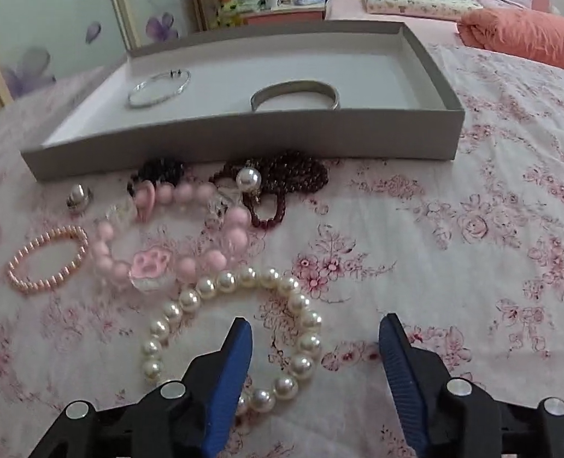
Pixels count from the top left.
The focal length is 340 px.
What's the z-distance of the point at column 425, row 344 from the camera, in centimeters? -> 11.5 cm
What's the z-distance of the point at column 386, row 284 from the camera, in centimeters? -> 13.6 cm
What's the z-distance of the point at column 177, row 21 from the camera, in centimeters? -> 171.4 cm
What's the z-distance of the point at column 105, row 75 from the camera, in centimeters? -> 31.4 cm
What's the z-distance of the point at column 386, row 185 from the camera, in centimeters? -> 17.5 cm
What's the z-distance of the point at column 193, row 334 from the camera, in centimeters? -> 13.2 cm
